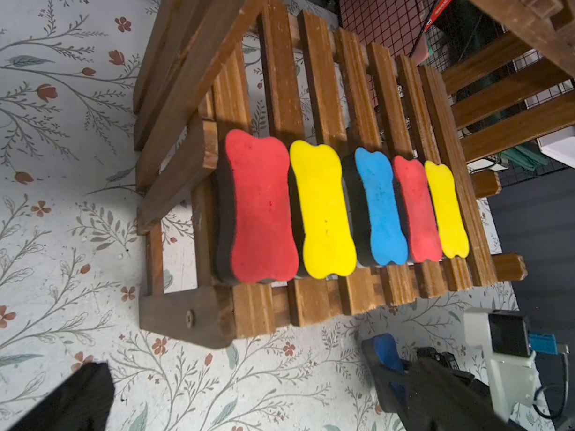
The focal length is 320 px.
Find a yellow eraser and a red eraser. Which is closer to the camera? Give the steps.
Yellow eraser: pixel (328, 250), depth ≈ 16.5 cm
Red eraser: pixel (425, 244), depth ≈ 20.8 cm
Depths: 16.5 < 20.8
Closer to the camera: yellow eraser
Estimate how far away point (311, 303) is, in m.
0.174
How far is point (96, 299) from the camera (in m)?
0.249
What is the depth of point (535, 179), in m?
0.618
